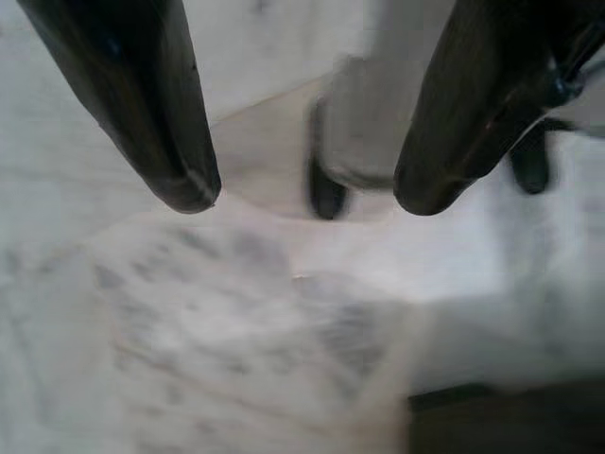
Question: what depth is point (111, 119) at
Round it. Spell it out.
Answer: Six centimetres.

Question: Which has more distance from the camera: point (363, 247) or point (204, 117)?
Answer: Point (363, 247).

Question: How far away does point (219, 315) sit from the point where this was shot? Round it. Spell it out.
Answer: Fifty-nine centimetres.

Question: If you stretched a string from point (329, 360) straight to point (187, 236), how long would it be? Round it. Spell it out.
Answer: Thirty centimetres.

